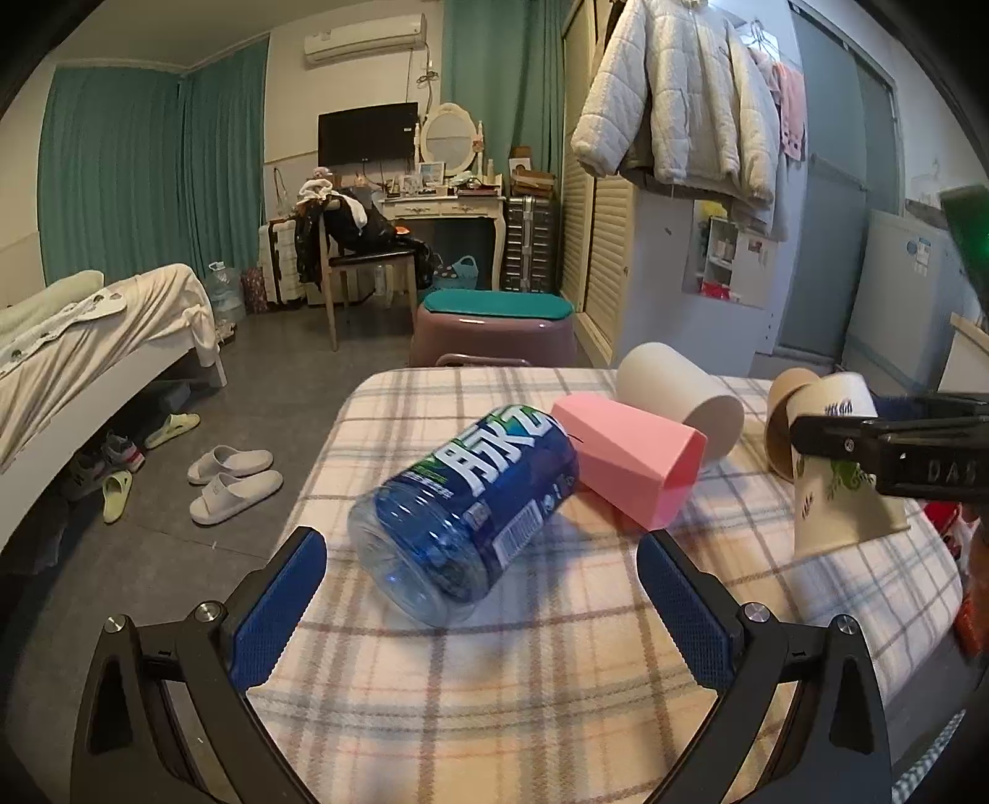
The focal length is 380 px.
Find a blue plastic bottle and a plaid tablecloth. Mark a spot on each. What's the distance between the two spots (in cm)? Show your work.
Blue plastic bottle: pixel (470, 508), depth: about 14.5 cm
Plaid tablecloth: pixel (526, 693), depth: about 13.3 cm
Gap across the image: about 8.7 cm
Depth gap = 14.5 - 13.3 = 1.2 cm
Total distance = sqrt(gap across the image^2 + depth gap^2) = sqrt(8.7^2 + 1.2^2) = 8.8 cm
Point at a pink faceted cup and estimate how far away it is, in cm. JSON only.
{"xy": [631, 458], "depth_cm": 19.4}
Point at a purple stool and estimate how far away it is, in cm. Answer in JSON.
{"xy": [495, 334], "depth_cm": 68.5}
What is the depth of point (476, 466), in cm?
16.4
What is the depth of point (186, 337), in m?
1.141
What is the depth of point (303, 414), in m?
1.262
